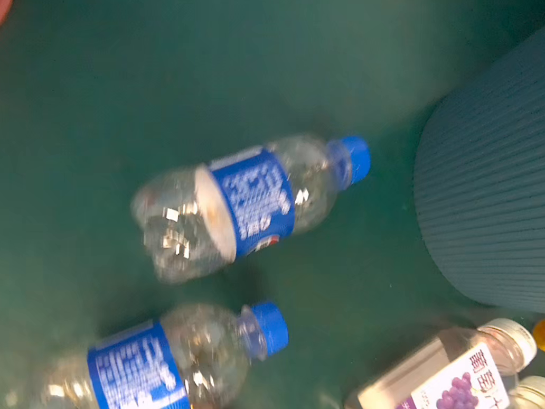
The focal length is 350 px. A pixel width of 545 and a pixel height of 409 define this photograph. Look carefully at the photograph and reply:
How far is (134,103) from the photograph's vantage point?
246 mm

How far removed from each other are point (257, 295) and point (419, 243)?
0.152m

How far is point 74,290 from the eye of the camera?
209mm

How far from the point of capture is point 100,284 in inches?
8.48

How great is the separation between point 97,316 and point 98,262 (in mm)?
32

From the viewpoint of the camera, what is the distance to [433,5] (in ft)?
1.195

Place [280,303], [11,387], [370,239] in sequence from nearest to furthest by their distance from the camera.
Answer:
[11,387], [280,303], [370,239]

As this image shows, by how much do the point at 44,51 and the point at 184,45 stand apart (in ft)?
0.294

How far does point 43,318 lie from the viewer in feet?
0.654

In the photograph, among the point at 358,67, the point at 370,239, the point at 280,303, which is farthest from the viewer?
the point at 358,67

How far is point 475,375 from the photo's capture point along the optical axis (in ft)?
0.857

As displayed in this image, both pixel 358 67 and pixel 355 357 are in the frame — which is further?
pixel 358 67

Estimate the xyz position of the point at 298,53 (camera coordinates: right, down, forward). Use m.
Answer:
(0.018, -0.105, 0.302)

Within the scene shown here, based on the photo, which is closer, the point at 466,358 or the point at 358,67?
the point at 466,358

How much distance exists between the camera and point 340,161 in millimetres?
243

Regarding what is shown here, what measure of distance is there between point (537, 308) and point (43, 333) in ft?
1.152

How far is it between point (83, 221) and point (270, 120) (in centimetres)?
14.9

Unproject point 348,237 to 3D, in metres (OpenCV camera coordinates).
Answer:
(0.059, 0.027, 0.291)

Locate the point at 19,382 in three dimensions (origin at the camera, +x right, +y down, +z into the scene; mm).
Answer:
(-151, 98, 187)

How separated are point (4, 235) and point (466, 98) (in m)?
0.348

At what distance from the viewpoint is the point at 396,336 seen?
11.53 inches

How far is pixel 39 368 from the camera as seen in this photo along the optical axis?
0.193m
